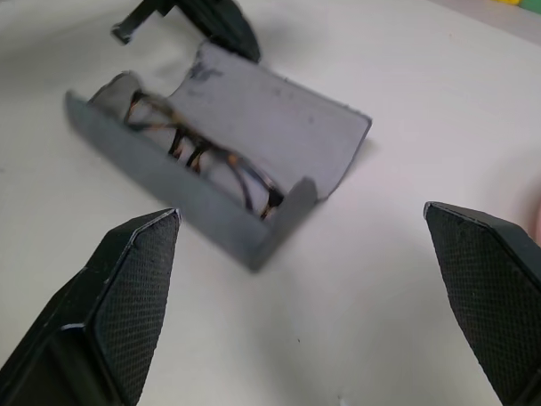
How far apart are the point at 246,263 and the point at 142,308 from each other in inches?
4.31

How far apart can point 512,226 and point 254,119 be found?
19.5 cm

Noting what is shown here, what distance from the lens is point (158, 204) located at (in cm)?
20.5

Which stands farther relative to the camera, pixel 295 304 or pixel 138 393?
pixel 295 304

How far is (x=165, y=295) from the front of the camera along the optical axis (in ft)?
0.288

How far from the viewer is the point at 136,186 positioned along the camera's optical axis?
213 mm

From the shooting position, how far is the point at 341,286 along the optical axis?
6.94 inches

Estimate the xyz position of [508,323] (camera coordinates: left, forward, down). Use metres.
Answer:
(-0.046, 0.067, 0.023)

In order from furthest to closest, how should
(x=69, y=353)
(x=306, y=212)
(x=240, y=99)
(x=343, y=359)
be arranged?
(x=240, y=99) → (x=306, y=212) → (x=343, y=359) → (x=69, y=353)

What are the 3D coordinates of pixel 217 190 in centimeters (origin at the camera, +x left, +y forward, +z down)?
(2.7, 17.9, -0.7)

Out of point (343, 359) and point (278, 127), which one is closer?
point (343, 359)

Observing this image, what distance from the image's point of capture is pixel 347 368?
0.151 m

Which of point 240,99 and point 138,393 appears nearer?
point 138,393

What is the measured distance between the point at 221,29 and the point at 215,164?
118 mm

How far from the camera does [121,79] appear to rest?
24.5cm

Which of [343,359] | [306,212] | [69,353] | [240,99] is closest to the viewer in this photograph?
[69,353]

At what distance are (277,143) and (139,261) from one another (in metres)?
0.176

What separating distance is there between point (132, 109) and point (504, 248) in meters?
0.233

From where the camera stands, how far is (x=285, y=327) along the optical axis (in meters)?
0.163

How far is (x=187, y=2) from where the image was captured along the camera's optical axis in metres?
0.249

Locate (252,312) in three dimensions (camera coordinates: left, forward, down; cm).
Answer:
(0.9, 16.7, 5.2)

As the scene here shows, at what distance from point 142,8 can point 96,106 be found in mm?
77

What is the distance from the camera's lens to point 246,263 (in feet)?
0.593
